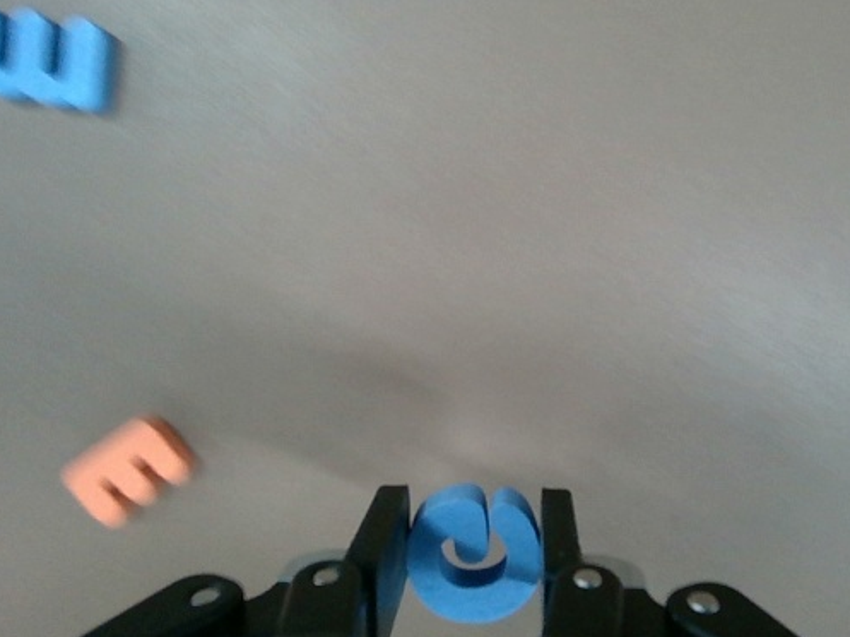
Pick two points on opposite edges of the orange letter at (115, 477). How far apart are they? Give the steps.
True size ≈ 3.4 cm
Edges: (80, 502), (179, 435)
Apparent size = √((179 − 80)² + (502 − 435)²) = 120 px
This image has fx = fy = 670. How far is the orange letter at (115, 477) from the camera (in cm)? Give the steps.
Depth = focal length × true size ÷ apparent size = 670 × 3.4 ÷ 120 = 19.0 cm
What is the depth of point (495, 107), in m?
0.20
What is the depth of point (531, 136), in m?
0.20
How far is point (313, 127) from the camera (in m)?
0.20
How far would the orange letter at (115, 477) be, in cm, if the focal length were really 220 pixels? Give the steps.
Depth = focal length × true size ÷ apparent size = 220 × 3.4 ÷ 120 = 6.2 cm
